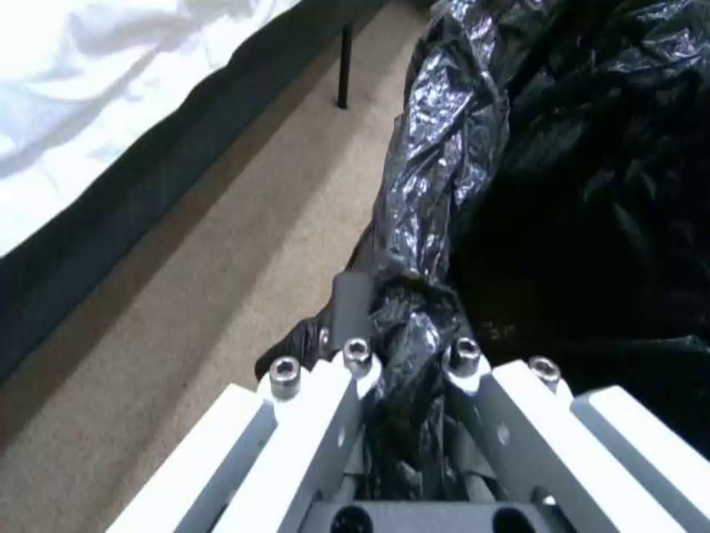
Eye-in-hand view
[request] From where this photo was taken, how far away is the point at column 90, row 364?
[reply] Maybe 498 mm.
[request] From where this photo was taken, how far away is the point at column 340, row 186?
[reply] Maybe 783 mm.
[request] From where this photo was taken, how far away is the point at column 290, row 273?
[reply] Maybe 635 mm.
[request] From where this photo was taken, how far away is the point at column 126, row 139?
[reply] Maybe 276 mm.
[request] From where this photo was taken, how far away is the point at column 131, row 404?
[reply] Maybe 478 mm.
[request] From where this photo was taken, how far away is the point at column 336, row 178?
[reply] Maybe 795 mm.
